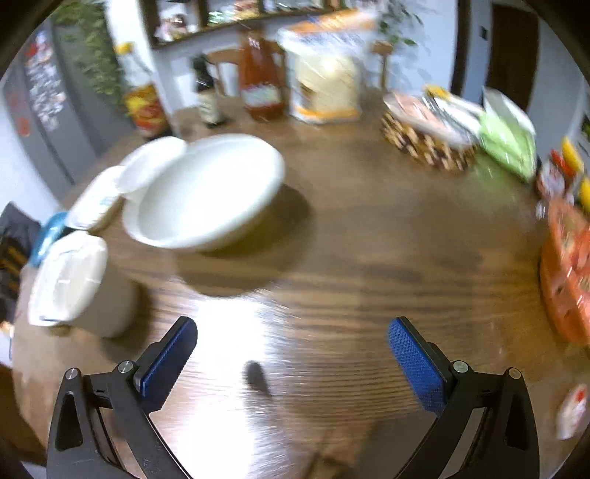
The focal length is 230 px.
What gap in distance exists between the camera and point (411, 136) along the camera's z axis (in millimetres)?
231

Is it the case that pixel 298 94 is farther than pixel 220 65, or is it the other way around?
pixel 220 65

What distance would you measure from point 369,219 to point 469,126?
0.762ft

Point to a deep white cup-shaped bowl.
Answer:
(79, 283)

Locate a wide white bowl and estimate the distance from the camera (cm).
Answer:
(206, 190), 21.5 cm

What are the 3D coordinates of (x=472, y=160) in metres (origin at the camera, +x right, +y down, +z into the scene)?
(0.273, -0.140, 0.245)

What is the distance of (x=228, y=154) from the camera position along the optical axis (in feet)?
0.663

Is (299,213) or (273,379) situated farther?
(299,213)

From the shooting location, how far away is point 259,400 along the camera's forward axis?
0.393 feet

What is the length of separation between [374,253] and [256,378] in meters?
0.128

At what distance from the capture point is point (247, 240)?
19.5 cm

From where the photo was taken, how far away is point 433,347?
0.239 feet

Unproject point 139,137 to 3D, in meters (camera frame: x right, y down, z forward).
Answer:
(-0.416, -0.310, 0.454)

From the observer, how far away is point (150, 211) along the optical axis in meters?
0.184

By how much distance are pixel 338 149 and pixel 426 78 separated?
1313 mm

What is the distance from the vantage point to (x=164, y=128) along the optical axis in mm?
349

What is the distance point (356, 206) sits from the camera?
205mm

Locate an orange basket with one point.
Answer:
[564,272]

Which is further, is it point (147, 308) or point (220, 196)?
point (220, 196)

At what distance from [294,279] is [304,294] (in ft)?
0.047
